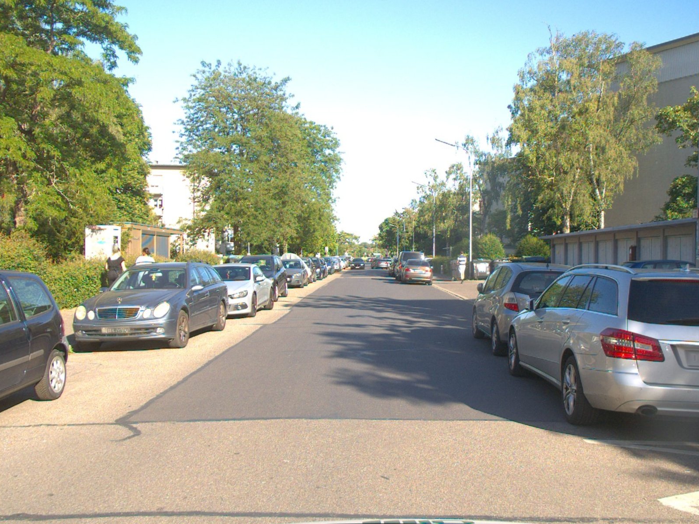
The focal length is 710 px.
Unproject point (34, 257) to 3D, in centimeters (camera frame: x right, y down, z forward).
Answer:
(-756, -11, 1733)

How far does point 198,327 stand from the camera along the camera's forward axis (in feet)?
44.1

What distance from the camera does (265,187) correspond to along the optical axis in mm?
63039

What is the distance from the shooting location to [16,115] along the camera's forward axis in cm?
2256

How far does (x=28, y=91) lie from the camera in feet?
82.4

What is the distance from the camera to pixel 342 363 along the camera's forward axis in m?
10.3

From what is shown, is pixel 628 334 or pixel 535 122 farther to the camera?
pixel 535 122

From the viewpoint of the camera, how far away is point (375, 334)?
47.1 feet

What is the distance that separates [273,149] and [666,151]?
3404 centimetres

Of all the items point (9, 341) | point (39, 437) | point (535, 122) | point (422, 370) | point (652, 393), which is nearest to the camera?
point (652, 393)

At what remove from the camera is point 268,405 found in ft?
24.5

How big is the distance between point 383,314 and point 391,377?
9897mm

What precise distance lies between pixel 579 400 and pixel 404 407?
178 cm

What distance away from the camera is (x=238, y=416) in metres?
7.03

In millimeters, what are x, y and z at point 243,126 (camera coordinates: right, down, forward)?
(-9260, -11354, 62469)

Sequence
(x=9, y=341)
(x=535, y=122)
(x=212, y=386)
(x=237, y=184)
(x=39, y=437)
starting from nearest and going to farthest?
(x=39, y=437) → (x=9, y=341) → (x=212, y=386) → (x=535, y=122) → (x=237, y=184)

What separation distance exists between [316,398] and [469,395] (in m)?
1.77

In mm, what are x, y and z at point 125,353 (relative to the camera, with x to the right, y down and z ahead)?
(-3783, 1475, 12119)

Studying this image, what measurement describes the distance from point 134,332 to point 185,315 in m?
1.03

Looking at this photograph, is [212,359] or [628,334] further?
[212,359]

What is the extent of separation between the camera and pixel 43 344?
24.9ft

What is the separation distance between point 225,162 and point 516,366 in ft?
172
